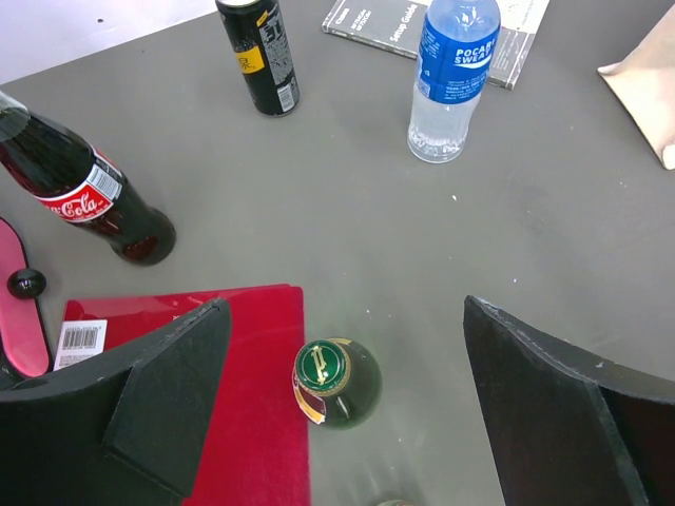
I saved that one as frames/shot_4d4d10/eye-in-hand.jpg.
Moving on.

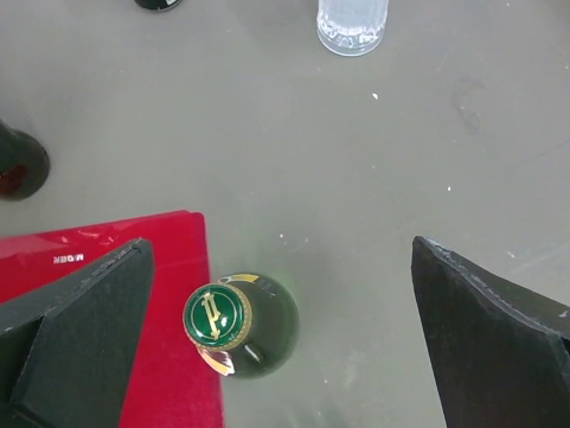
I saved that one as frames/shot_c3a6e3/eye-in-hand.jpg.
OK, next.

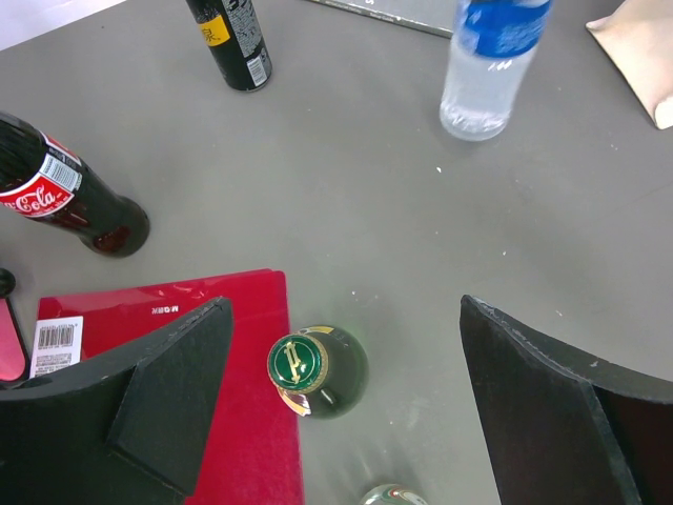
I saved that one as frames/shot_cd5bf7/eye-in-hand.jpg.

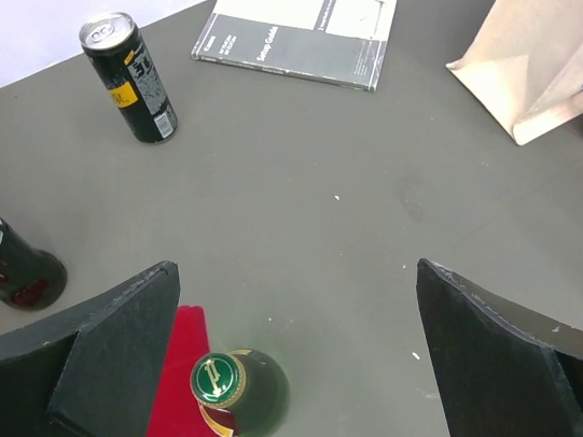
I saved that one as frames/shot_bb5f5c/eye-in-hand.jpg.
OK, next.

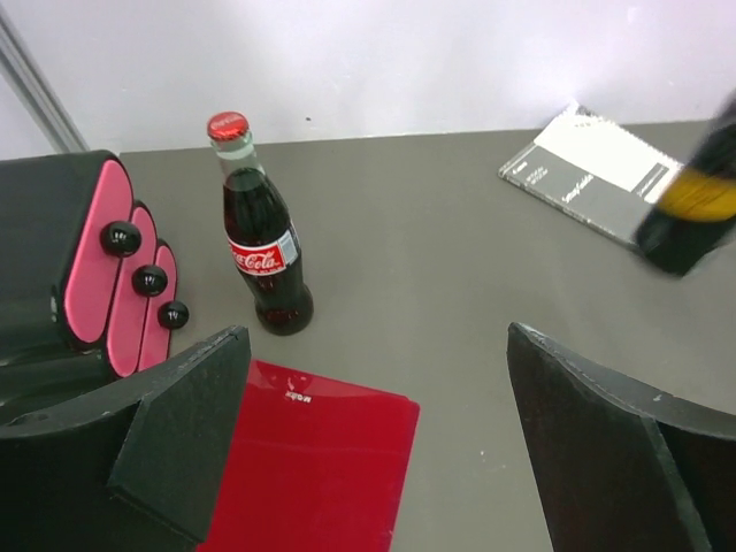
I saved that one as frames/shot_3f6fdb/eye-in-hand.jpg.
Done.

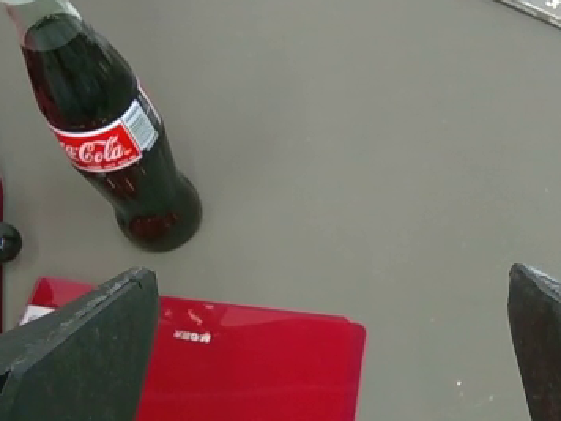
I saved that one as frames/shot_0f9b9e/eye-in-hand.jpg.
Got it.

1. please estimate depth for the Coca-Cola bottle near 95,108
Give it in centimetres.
33.7cm
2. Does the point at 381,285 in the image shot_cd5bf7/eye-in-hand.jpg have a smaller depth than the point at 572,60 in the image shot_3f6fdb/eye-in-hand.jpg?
yes
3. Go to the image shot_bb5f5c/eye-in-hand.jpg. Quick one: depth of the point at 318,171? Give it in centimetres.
49.4cm
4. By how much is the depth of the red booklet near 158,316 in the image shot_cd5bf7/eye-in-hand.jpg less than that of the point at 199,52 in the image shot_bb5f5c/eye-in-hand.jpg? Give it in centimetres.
19.4cm
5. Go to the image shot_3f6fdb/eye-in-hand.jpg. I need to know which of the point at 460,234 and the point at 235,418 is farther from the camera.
the point at 460,234
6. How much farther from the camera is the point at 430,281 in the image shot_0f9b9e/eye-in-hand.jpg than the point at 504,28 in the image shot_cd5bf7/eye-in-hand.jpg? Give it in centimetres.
12.9cm
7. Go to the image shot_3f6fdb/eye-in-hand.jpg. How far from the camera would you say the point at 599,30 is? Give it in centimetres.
58.6cm
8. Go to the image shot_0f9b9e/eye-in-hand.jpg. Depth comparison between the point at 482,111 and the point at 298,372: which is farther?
the point at 482,111
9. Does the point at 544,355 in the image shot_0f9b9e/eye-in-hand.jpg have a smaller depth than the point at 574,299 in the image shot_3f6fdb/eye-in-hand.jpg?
yes
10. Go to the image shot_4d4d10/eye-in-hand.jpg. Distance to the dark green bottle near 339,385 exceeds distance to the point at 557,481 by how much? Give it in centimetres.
12.2cm
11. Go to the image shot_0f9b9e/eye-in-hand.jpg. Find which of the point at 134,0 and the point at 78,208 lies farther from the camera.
the point at 134,0
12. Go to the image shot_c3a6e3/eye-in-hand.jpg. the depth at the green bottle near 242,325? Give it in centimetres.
19.4cm
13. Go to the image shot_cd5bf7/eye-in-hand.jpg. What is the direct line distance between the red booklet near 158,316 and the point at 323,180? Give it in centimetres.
20.8cm
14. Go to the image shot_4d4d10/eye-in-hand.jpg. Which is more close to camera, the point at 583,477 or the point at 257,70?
the point at 583,477
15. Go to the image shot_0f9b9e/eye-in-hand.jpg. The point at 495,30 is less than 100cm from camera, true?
yes
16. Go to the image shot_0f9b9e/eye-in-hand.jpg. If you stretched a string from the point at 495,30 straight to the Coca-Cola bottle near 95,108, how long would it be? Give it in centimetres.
36.8cm
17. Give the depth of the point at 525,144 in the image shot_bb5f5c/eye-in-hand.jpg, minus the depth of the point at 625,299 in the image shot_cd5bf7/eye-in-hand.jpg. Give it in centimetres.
13.3cm
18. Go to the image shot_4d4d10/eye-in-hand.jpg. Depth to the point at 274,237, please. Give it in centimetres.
43.5cm
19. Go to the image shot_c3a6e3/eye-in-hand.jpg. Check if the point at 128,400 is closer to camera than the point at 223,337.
no
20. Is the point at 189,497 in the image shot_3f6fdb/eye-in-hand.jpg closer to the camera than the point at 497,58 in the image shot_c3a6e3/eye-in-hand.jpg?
yes
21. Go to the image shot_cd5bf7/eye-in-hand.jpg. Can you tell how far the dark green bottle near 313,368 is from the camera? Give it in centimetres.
19.0cm
